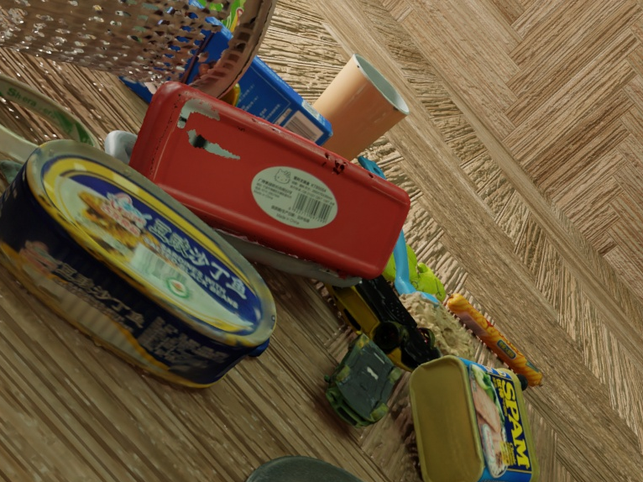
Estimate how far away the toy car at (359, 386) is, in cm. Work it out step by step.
Endpoints: (385, 354), (340, 417)
True span ~ 5.4 cm
Span in the image = sqrt((385 - 340)**2 + (417 - 354)**2) = 77 px
Focal length ~ 770 px
Distance from the camera = focal length * true span / span in the image = 770 * 5.4 / 77 = 54.0 cm
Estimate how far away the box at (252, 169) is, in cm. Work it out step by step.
Endpoints: (140, 128), (394, 246)
True span ~ 19.7 cm
Span in the image = sqrt((394 - 140)**2 + (246 - 128)**2) = 280 px
Distance from the camera = focal length * true span / span in the image = 770 * 19.7 / 280 = 54.2 cm
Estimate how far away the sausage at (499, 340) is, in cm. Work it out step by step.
Endpoints: (448, 296), (540, 384)
True span ~ 14.6 cm
Span in the image = sqrt((540 - 448)**2 + (384 - 296)**2) = 127 px
Distance from the camera = focal length * true span / span in the image = 770 * 14.6 / 127 = 88.5 cm
